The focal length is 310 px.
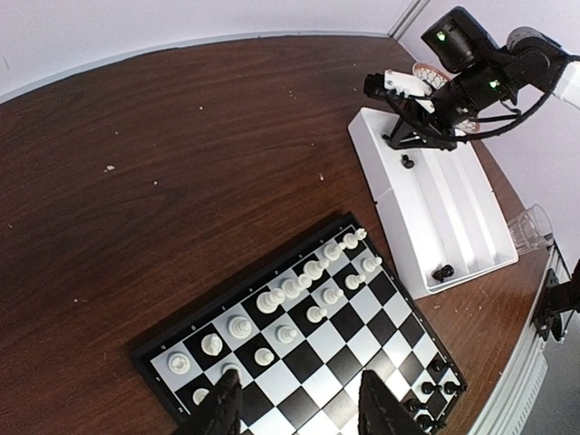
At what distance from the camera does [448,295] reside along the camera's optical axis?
15.39 inches

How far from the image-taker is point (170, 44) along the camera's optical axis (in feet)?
1.273

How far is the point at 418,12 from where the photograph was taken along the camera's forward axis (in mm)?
643

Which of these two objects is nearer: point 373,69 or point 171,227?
point 171,227

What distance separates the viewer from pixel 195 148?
330mm

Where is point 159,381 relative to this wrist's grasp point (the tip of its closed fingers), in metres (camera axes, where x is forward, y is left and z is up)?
(0.119, 0.115, -0.075)

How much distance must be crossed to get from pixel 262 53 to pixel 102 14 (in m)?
0.260

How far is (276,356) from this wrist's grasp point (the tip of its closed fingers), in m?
0.178

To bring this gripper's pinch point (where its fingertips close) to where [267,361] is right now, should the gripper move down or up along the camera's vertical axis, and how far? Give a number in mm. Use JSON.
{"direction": "down", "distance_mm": 65}

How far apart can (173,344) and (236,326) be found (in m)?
0.057

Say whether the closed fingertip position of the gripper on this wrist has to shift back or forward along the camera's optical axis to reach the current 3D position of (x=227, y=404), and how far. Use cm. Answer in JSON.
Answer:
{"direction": "back", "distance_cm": 1.9}

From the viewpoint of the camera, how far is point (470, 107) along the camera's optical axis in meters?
0.325

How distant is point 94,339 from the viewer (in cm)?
21.6

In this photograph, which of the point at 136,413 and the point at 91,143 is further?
the point at 91,143

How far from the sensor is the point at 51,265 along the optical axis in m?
0.221

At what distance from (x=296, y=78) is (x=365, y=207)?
9.31 inches

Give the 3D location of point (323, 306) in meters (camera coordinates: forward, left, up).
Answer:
(0.295, -0.025, -0.079)

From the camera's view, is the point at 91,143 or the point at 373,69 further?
the point at 373,69

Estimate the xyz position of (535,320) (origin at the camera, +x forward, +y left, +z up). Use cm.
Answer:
(45.7, -46.8, -18.4)

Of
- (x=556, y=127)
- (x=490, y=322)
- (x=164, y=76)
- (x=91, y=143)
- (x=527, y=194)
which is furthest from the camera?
(x=527, y=194)

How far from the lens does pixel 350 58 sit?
543mm

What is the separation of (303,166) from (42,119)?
0.340m

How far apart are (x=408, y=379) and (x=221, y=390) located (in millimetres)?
292

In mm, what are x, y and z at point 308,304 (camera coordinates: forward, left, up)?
(291, -11, -75)

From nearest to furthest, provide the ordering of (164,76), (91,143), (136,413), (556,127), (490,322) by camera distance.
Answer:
(136,413)
(91,143)
(164,76)
(490,322)
(556,127)

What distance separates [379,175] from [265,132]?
0.521 feet

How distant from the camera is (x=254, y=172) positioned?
34.7 cm
